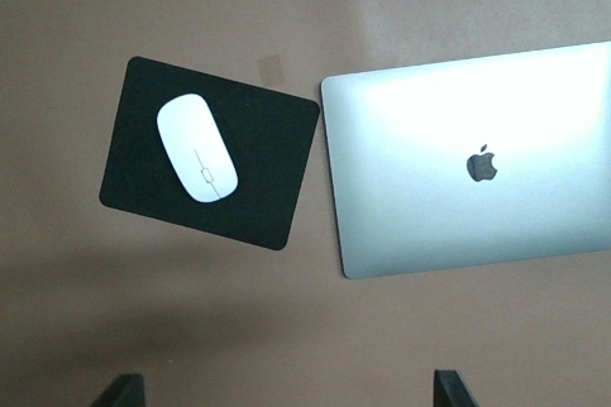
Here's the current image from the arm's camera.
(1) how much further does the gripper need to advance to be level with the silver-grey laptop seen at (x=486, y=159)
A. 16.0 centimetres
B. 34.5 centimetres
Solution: B
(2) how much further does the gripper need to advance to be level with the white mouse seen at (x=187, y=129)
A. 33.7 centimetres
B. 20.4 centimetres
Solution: A
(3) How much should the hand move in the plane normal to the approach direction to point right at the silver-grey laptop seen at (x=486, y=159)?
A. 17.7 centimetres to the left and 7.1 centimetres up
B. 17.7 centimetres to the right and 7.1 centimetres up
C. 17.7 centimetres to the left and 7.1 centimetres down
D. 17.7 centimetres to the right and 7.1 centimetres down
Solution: B
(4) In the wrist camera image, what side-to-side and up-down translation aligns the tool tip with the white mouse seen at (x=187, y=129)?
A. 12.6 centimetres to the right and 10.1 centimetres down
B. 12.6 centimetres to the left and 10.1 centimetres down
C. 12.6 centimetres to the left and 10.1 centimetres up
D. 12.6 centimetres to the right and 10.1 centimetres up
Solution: C
